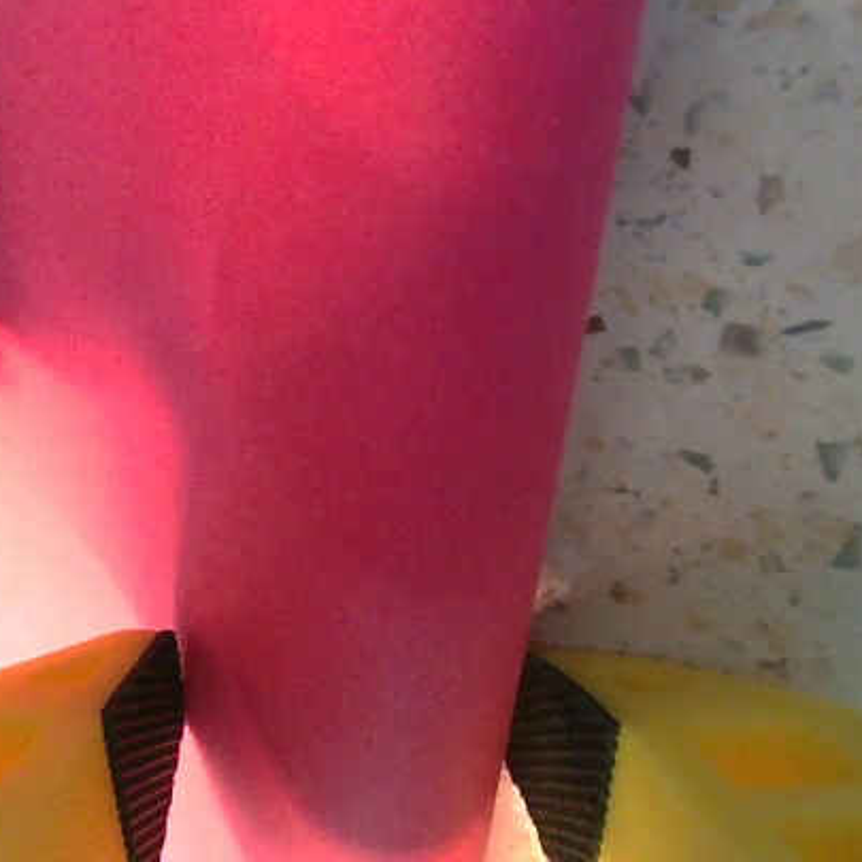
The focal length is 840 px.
[request] Is the pink paper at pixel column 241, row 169 to the gripper's left or to its right?
[reply] Hmm, left.
[request] Please tell me how far I should go up or down in the gripper's frame to center on the pink paper. (in inches)
[reply] 2.2 inches up.
[request] Find the depth of the pink paper. (in inches)
[reply] Approximately 2.8 inches.
